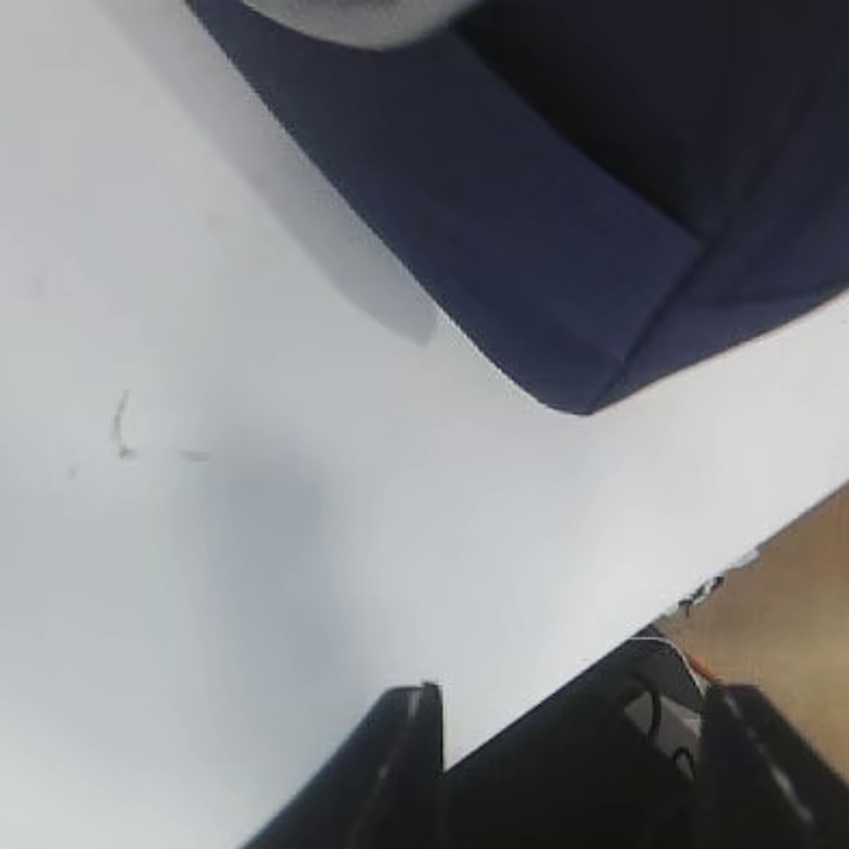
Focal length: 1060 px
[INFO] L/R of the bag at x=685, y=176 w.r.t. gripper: right
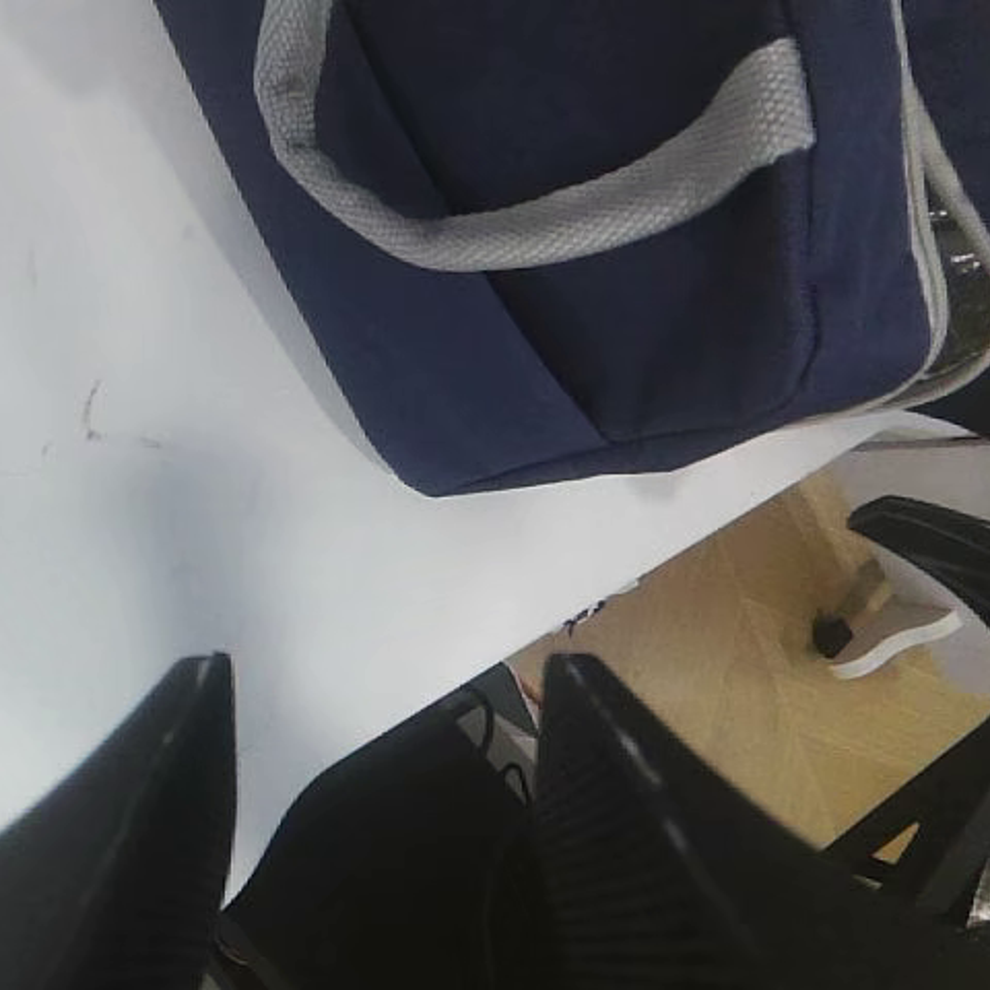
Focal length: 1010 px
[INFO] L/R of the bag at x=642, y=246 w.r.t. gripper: right
